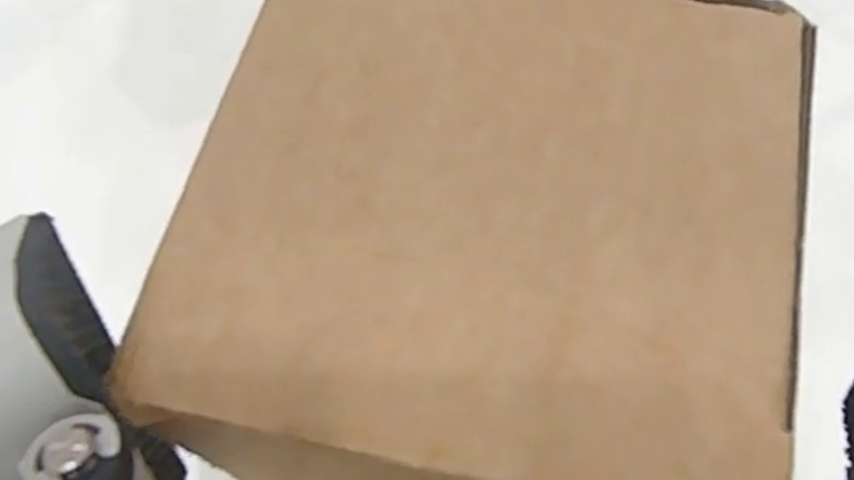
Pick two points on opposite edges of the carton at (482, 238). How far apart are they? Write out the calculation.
Actual size ≈ 7.9 cm
Edge pixels: (200, 149), (796, 338)
Size in the image = √((796 − 200)² + (338 − 149)²) = 625 px
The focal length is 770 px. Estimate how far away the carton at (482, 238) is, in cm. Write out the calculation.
Depth = focal length × actual size ÷ size in the image = 770 × 7.9 ÷ 625 = 9.7 cm
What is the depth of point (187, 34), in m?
0.21
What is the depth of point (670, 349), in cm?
9.1
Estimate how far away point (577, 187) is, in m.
0.10
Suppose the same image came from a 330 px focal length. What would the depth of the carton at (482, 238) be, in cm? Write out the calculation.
Depth = focal length × actual size ÷ size in the image = 330 × 7.9 ÷ 625 = 4.2 cm
